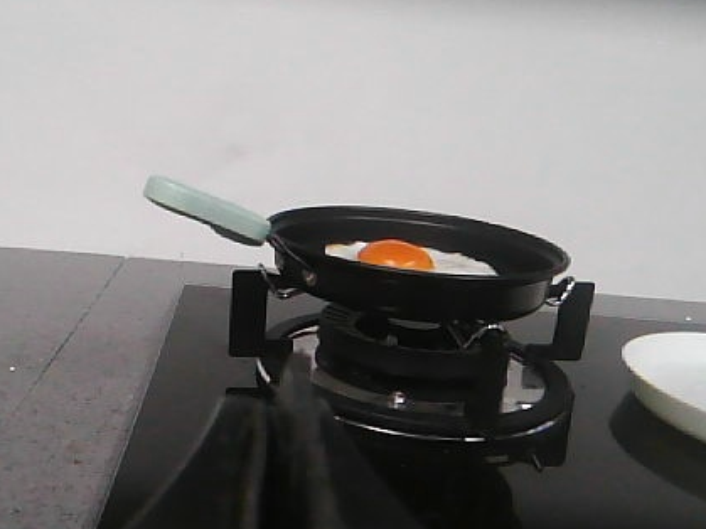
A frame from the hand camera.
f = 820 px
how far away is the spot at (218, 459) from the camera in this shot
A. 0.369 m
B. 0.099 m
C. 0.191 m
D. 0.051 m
B.

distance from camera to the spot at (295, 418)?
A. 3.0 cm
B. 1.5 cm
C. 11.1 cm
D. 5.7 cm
C.

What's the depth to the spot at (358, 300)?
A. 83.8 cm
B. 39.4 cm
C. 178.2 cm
B.

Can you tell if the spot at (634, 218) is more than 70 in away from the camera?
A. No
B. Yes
A.

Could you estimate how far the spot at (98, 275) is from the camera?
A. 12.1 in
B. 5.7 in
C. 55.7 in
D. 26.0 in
D.

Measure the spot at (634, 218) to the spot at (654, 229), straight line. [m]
0.022 m.

